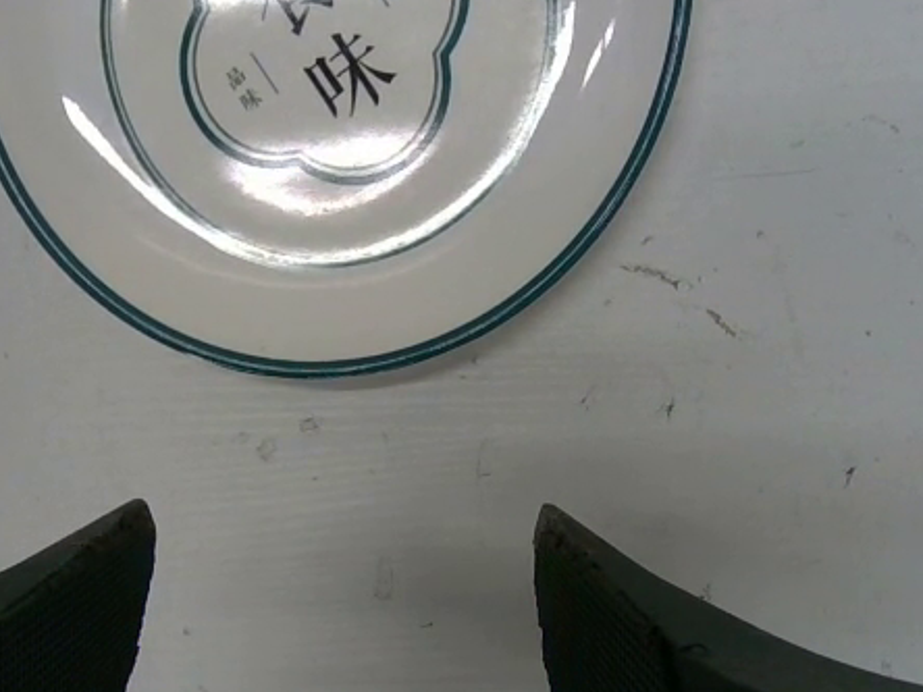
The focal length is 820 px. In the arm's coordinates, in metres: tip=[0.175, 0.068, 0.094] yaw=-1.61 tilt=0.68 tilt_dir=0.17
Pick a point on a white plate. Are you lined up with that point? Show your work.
White plate: pixel (317, 150)
Going straight down, the gripper lands at: (402, 426)
Error right in the picture ≈ -0.022 m
Error up in the picture ≈ 0.074 m
Picture right, in the arm's axes = (cos(yaw), sin(yaw)) = (cos(-1.61), sin(-1.61)) = (-0.039, -0.999)
Picture up, in the arm's axes = (-sin(yaw), cos(yaw)) = (0.999, -0.039)
Move = error right · picture right + error up · picture up = -0.022 · (-0.039, -0.999) + 0.074 · (0.999, -0.039) = (0.075, 0.019) m
Goal = tip + move = (0.175, 0.068) + (0.075, 0.019) = (0.250, 0.087) m
Distance to move = √(0.075² + 0.019²) = 0.077 m
Lined up (within 0.02 m)? 0.077 ≥ 0.02, so no
